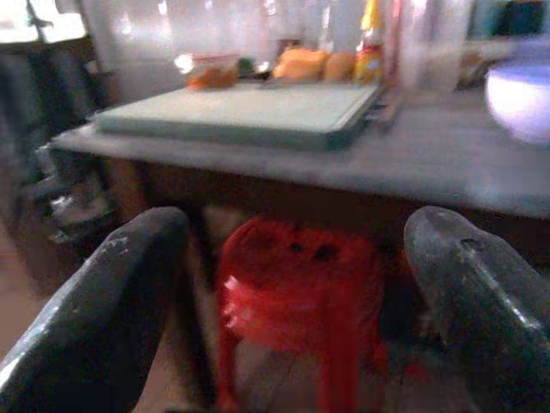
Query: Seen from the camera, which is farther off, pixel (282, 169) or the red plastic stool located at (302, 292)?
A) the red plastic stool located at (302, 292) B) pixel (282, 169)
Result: A)
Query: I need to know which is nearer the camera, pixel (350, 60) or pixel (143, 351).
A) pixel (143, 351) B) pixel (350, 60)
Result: A)
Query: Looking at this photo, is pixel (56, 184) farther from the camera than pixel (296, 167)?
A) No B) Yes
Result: B)
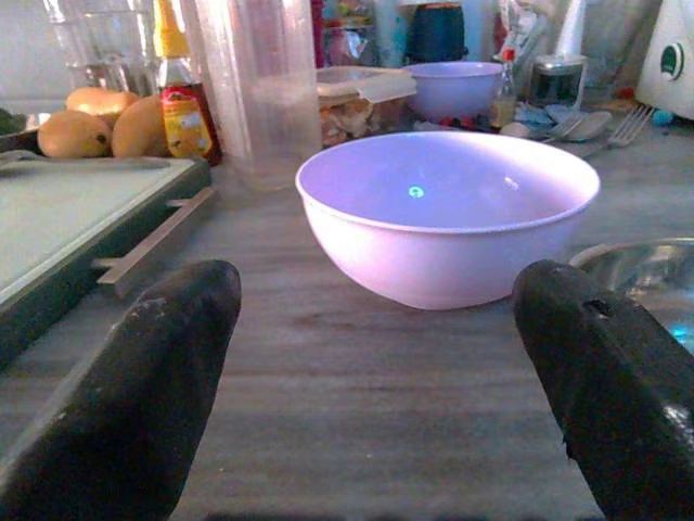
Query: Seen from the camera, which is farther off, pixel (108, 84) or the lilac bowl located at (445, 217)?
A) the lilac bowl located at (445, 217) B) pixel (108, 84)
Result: B)
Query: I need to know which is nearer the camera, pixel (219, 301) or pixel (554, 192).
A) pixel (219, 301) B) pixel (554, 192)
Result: A)
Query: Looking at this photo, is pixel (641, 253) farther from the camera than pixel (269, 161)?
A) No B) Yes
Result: A)
